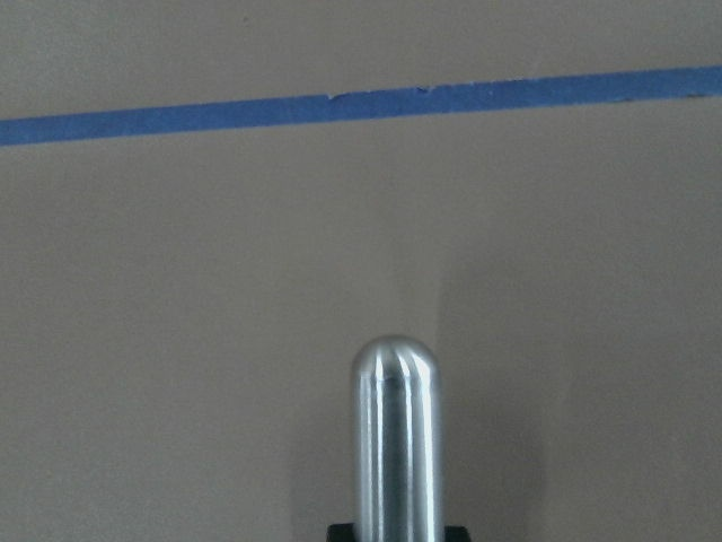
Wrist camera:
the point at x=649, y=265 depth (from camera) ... 17.1 cm
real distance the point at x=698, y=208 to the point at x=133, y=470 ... 21.3 cm
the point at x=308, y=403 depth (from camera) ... 18.2 cm
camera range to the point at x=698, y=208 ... 16.9 cm
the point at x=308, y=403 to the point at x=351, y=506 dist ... 3.8 cm
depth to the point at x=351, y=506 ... 18.0 cm
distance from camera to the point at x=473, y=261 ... 17.6 cm
